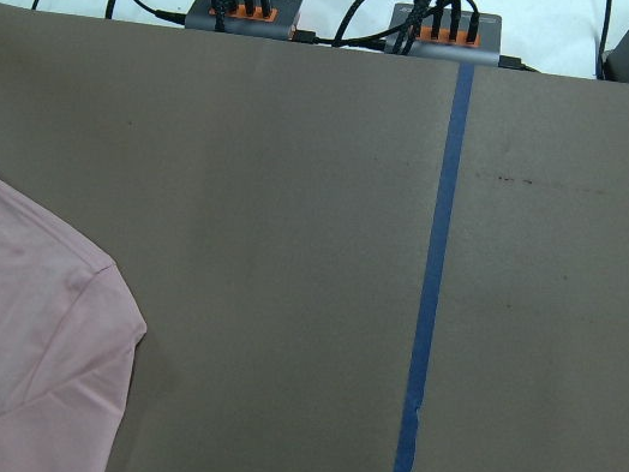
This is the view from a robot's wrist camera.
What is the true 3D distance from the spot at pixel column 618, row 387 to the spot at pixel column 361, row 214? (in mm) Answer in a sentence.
The estimated distance from the spot at pixel column 361, row 214 to the spot at pixel column 618, row 387 is 176 mm.
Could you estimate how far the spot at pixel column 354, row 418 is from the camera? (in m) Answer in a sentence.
From the viewpoint of this photo, the spot at pixel column 354, row 418 is 0.312 m away.
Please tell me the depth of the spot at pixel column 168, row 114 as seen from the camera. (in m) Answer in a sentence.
The spot at pixel column 168, row 114 is at a depth of 0.378 m.
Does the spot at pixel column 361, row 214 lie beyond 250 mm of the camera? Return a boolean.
true
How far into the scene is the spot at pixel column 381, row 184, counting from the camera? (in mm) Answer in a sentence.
In this image, the depth of the spot at pixel column 381, row 184 is roughly 352 mm.
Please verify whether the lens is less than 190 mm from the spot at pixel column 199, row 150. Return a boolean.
false
